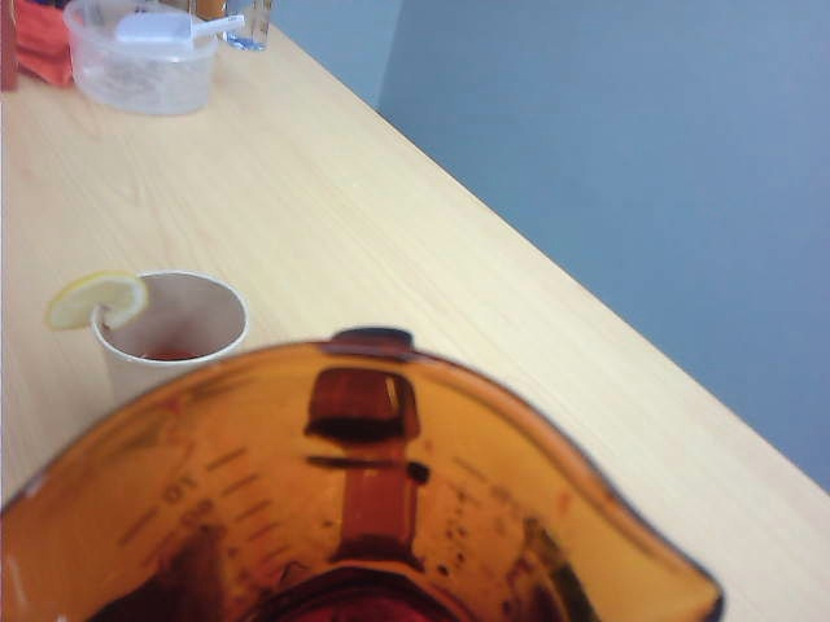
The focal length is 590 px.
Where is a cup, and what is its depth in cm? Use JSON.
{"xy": [191, 324], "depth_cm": 36.2}
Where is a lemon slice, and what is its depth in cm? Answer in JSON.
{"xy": [119, 292], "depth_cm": 30.4}
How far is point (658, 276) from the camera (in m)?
1.72
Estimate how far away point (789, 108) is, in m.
1.40
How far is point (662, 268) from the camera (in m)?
1.71
